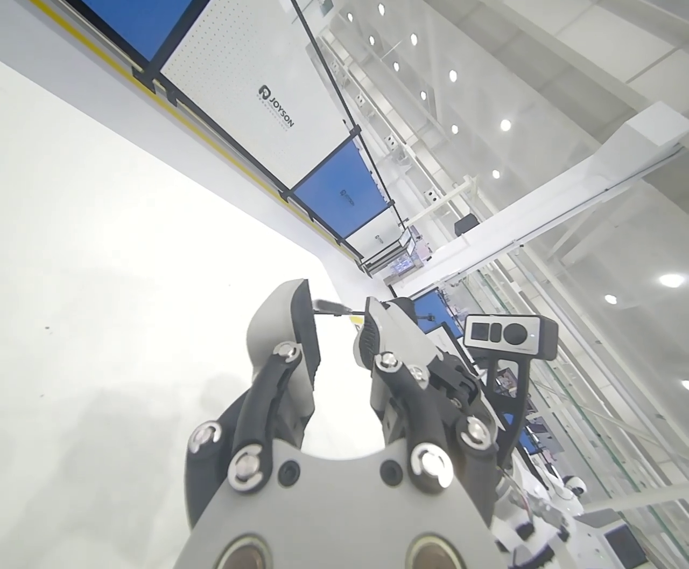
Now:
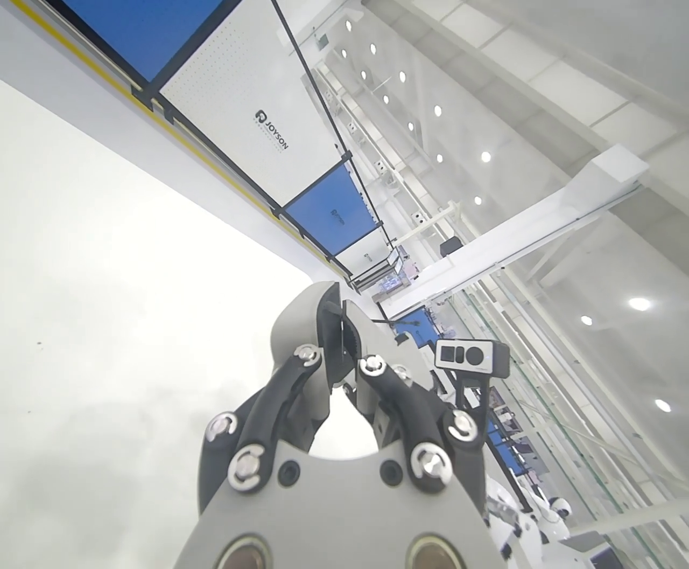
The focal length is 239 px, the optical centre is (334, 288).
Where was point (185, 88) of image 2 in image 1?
[186, 65]
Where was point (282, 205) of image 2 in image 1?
[290, 187]
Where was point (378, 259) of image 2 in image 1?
[389, 240]
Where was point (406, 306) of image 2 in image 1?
[419, 289]
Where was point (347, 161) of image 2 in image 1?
[356, 137]
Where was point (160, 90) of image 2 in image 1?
[161, 70]
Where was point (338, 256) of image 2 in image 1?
[348, 239]
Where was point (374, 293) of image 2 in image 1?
[386, 276]
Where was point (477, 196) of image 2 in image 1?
[495, 169]
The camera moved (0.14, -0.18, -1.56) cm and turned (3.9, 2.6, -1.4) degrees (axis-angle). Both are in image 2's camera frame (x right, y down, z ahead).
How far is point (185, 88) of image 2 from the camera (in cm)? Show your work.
In image 1: (186, 65)
Lens distortion: small
With the camera's turn undone = (186, 65) rotated by (-3.9, -2.6, 1.4) degrees = (185, 85)
Parallax in y = 85 - 88 = -3 px, too small to triangulate
Depth ≈ 130.3 cm
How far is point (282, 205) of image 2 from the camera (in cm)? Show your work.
In image 1: (290, 187)
Lens distortion: small
With the camera's turn undone = (290, 187) rotated by (-3.9, -2.6, 1.4) degrees = (282, 204)
Parallax in y = 204 - 205 = -1 px, too small to triangulate
Depth ≈ 209.6 cm
